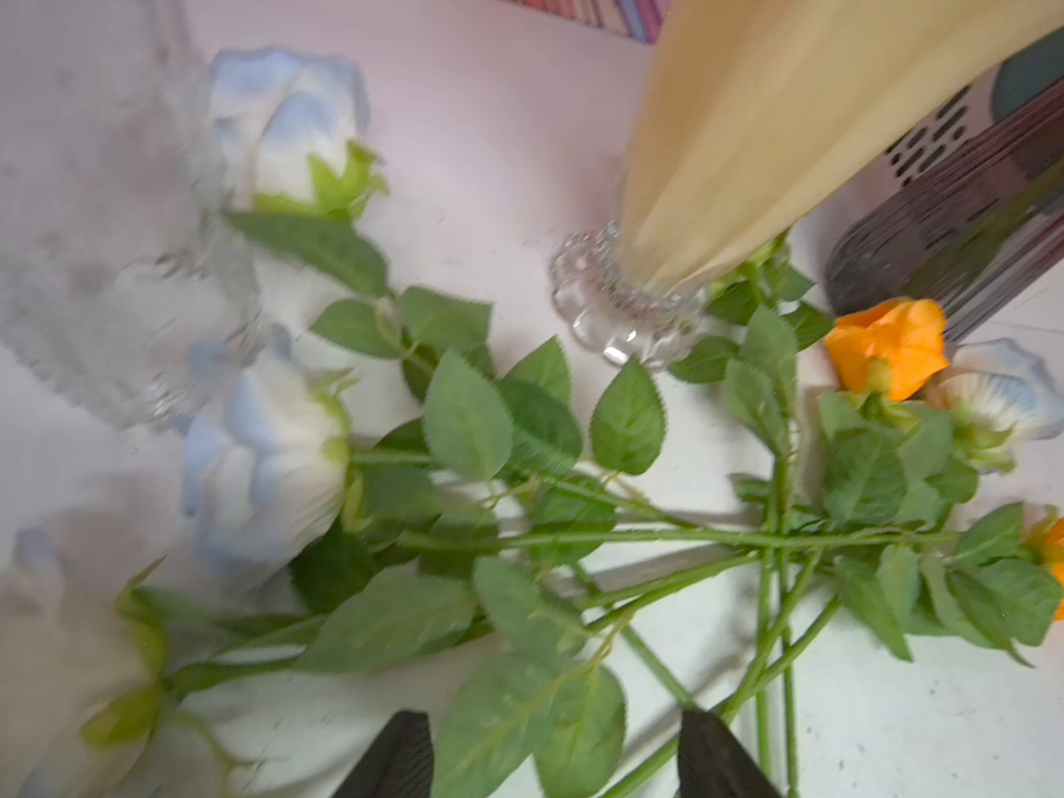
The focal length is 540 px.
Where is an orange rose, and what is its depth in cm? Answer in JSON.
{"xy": [883, 343], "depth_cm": 31.8}
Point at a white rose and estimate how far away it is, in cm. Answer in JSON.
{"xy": [267, 440], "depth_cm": 16.7}
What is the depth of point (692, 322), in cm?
30.0
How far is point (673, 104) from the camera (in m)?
0.196
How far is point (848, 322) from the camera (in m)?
0.341
